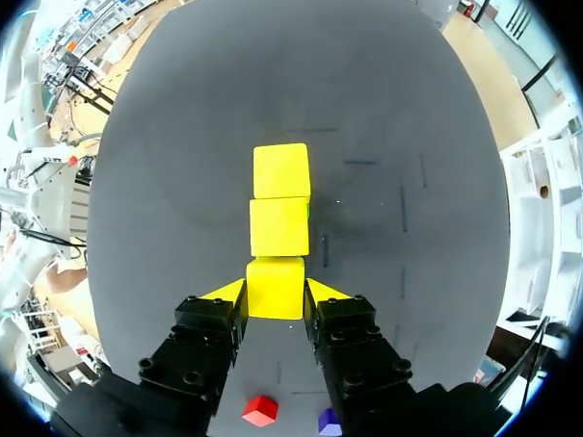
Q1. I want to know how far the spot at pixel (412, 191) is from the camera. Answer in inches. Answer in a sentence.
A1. The distance from the camera to the spot at pixel (412, 191) is 7.3 in.

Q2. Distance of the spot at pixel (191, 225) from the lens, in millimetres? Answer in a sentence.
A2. The camera sees the spot at pixel (191, 225) at a depth of 200 mm.

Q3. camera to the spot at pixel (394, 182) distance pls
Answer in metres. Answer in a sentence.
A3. In camera coordinates, the spot at pixel (394, 182) has a depth of 0.187 m.

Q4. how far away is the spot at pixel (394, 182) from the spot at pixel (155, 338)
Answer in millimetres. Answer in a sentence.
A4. The direct distance between the spot at pixel (155, 338) and the spot at pixel (394, 182) works out to 350 mm.

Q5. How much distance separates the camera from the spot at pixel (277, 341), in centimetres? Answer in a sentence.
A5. The spot at pixel (277, 341) is at a depth of 18.4 cm.

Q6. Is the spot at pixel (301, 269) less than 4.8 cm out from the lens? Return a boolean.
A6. False

